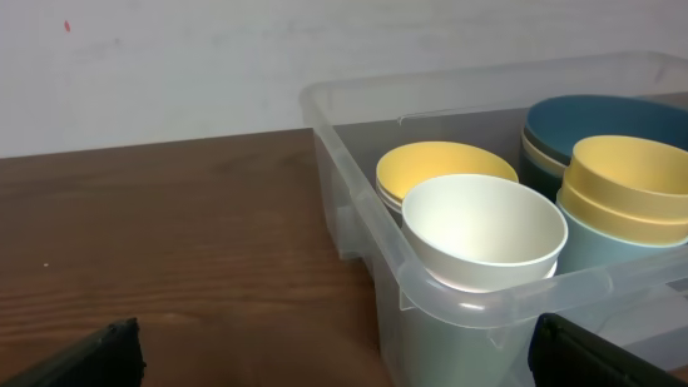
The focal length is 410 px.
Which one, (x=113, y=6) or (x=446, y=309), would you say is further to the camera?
(x=113, y=6)

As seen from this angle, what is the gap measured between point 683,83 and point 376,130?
294mm

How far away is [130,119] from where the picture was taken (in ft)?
1.843

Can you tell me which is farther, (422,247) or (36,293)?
(36,293)

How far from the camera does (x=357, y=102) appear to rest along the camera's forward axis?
15.48 inches

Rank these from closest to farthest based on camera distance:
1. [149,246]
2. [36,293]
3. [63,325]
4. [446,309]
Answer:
[446,309] → [63,325] → [36,293] → [149,246]

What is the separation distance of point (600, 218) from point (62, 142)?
64.2 cm

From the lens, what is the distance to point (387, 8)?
553mm

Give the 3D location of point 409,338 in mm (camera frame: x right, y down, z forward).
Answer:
(34, 76, 213)

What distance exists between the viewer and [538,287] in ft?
0.515

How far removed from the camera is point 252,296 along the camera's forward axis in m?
0.332

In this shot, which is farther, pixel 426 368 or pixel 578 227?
pixel 578 227

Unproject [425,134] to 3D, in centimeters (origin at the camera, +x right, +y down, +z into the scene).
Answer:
(8.5, -6.2, 43.0)

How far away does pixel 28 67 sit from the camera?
1.647 feet

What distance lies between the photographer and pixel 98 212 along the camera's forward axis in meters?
0.437

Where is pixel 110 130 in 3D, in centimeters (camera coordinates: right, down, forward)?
(-33.3, -8.9, 56.4)

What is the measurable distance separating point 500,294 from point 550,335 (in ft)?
0.223

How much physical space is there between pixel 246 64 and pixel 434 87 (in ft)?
0.913

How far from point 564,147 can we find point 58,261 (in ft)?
1.646

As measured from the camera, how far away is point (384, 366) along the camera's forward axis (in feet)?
0.909

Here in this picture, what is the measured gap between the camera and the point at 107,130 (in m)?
0.563

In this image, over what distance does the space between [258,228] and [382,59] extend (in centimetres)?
32.4

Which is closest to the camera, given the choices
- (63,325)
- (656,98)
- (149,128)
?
(63,325)
